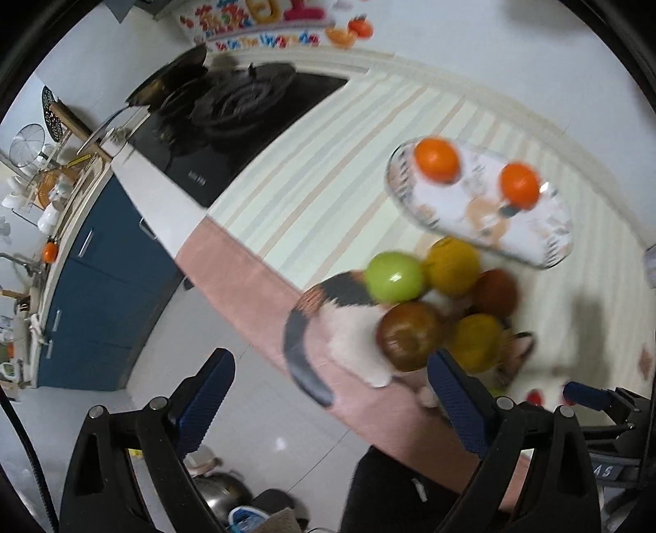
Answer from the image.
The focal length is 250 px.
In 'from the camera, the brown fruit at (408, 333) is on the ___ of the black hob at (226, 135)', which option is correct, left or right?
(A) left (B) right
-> B
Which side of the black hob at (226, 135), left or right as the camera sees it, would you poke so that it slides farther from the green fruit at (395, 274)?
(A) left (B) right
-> B
